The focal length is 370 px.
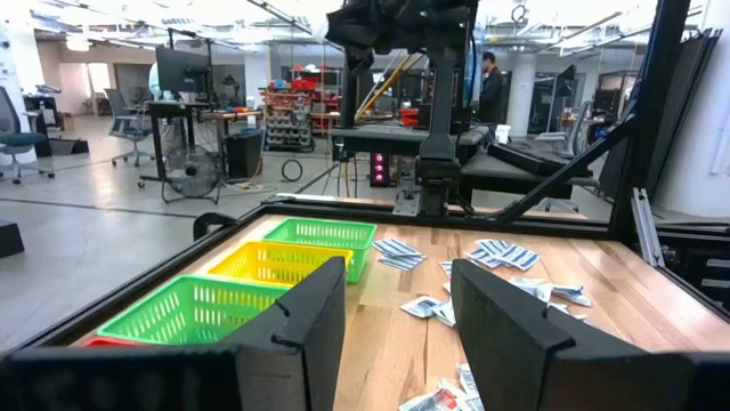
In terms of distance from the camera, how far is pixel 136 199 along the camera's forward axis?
3.455 meters

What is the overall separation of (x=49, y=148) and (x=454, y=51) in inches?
228.19

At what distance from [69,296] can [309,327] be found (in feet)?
8.009

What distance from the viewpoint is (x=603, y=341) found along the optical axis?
6.1 centimetres

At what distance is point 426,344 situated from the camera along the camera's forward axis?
14.90 inches

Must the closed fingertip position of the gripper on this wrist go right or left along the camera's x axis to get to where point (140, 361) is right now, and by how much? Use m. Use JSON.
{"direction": "left", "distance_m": 0.032}

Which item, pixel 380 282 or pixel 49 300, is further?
pixel 49 300

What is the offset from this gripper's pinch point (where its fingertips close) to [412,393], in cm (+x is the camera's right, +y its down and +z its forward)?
(2.8, 14.3, 20.7)

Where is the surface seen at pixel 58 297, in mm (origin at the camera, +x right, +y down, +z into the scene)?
(-1599, 477, 1886)

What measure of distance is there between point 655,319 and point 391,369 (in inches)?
13.32

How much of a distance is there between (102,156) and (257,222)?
16.897 ft

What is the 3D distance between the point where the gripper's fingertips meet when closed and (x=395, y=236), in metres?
0.570

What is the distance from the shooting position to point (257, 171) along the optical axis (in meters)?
4.383

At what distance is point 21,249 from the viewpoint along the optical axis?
238.9 cm

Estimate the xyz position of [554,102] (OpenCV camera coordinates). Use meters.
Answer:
(2.451, -1.352, 4.816)

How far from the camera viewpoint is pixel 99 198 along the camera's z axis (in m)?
3.415

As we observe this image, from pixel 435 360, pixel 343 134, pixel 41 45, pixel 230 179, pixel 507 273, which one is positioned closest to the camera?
pixel 435 360

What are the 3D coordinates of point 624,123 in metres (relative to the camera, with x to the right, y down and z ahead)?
(0.460, -0.146, 0.656)

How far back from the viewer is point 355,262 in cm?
50.0

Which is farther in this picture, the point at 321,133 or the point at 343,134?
the point at 321,133

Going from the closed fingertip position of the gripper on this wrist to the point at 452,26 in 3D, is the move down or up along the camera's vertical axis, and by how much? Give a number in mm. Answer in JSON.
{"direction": "up", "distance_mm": 250}

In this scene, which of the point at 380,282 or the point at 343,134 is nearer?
the point at 380,282

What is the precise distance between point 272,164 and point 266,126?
520mm

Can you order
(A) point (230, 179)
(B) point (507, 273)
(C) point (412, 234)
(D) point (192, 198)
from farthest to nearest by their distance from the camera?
(A) point (230, 179) → (D) point (192, 198) → (C) point (412, 234) → (B) point (507, 273)

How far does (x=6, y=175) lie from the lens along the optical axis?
387.9cm

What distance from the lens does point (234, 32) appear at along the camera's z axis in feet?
15.965

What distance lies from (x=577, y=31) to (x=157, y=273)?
5.256 meters
